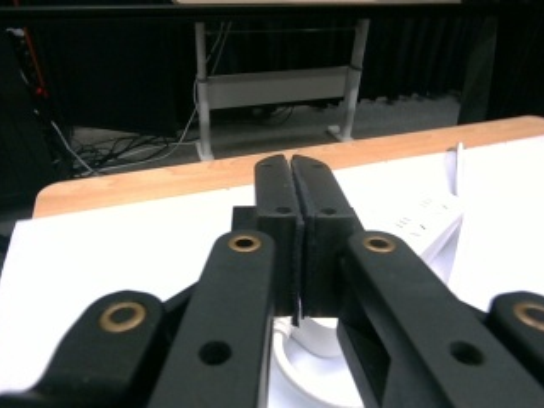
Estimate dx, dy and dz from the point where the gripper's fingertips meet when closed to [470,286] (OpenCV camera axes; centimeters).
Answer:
(15.1, 6.4, 18.4)

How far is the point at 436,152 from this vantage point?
0.529 metres

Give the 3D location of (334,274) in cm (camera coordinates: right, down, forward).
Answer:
(1.5, 1.7, 9.0)

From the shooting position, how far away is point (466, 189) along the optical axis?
16.40 inches

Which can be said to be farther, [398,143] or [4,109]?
[4,109]

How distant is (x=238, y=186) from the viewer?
43.9 cm

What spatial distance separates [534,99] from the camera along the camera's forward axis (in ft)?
4.347

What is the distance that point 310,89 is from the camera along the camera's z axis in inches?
72.32

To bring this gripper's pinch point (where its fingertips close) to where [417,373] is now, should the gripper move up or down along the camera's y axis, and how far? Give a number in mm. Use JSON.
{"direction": "down", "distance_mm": 21}

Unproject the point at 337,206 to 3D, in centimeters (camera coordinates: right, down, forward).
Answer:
(1.6, 0.1, 9.1)

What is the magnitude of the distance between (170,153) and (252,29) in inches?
29.91

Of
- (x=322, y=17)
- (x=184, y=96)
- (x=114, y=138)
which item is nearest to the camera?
(x=322, y=17)

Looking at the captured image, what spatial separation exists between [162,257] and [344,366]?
16.7 cm

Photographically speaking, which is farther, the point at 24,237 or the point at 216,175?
the point at 216,175

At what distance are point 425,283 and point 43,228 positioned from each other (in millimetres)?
358

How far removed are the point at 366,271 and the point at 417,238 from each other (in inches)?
9.75

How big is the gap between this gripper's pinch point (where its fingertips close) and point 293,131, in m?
2.122

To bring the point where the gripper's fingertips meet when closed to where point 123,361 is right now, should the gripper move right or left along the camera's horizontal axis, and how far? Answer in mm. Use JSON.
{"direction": "left", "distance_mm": 27}

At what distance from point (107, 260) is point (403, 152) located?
1.341 feet

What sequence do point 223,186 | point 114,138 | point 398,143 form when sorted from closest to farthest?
1. point 223,186
2. point 398,143
3. point 114,138

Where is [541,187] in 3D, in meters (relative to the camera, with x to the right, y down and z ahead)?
(0.306, -0.018, 0.424)

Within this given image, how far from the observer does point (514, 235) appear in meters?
0.351

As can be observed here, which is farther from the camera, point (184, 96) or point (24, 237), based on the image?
point (184, 96)

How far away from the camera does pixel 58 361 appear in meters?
0.049

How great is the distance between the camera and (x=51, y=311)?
0.852 ft

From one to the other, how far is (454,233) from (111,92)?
1794 mm

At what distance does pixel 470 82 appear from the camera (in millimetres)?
1491
